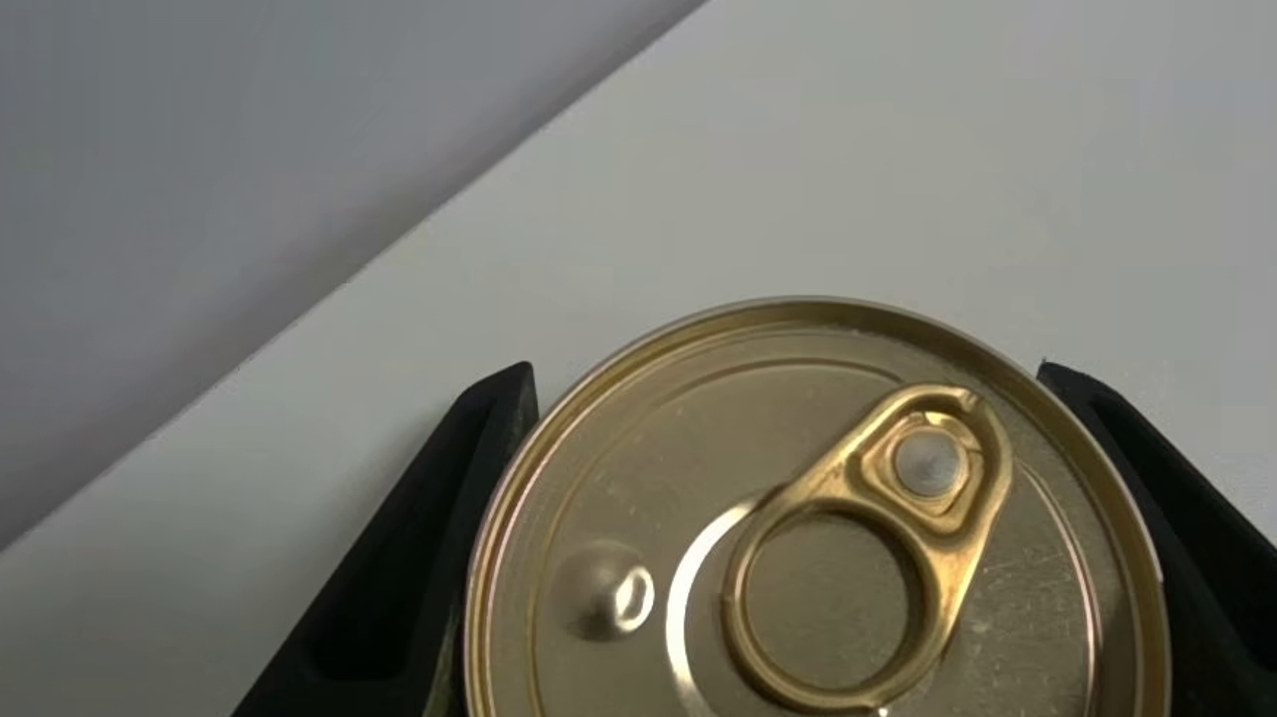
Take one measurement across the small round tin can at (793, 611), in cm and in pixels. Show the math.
Actual span ≈ 6.5 cm
Endpoints: (461, 616), (1165, 607)
Span in the image = sqrt((1165 - 461)^2 + (616 - 607)^2) = 704 px
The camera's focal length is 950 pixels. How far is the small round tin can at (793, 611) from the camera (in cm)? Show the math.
Depth = focal length * actual span / span in the image = 950 * 6.5 / 704 = 8.8 cm
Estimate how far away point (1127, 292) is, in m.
0.152
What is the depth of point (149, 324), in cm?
14.2
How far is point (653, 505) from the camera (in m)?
0.093
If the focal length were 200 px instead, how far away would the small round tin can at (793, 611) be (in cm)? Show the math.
Depth = focal length * actual span / span in the image = 200 * 6.5 / 704 = 1.8 cm
